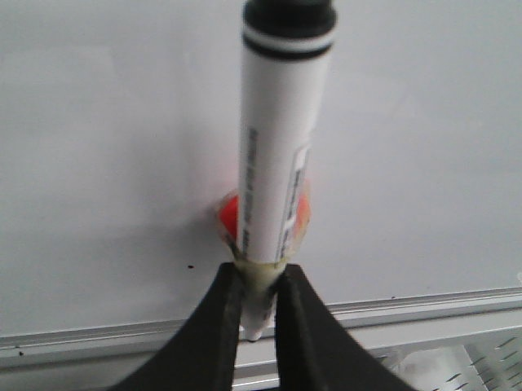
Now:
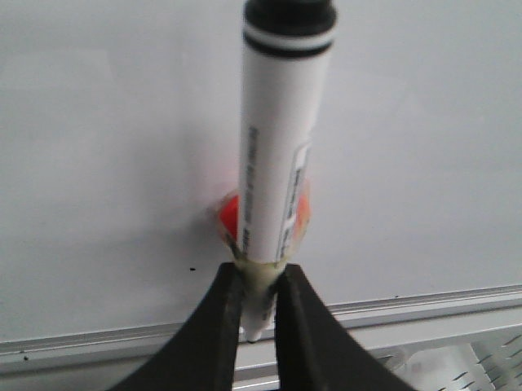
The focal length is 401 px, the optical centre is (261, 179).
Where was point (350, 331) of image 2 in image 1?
[349, 332]
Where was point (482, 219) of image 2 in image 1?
[479, 222]
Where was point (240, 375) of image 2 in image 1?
[239, 372]
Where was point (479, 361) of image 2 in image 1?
[472, 363]
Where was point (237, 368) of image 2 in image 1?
[237, 366]
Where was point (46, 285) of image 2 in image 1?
[47, 280]
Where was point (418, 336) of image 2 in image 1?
[414, 336]
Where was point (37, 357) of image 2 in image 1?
[36, 352]
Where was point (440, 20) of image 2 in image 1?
[444, 25]
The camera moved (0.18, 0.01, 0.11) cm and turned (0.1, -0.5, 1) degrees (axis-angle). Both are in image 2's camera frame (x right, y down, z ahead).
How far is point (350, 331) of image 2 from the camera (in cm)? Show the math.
Match in image 1: (349, 332)
Lens distortion: small
Without the rotation = (349, 332) rotated by (-0.1, 0.5, -1) degrees = (355, 332)
Parallax in x = 355 - 350 = 5 px, too small to triangulate
Estimated depth ≈ 25.4 cm
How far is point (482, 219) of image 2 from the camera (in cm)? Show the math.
Match in image 1: (479, 222)
Lens distortion: small
Without the rotation = (479, 222) rotated by (-0.1, 0.5, -1) degrees = (484, 219)
Parallax in x = 484 - 482 = 2 px, too small to triangulate
Estimated depth ≈ 17.9 cm
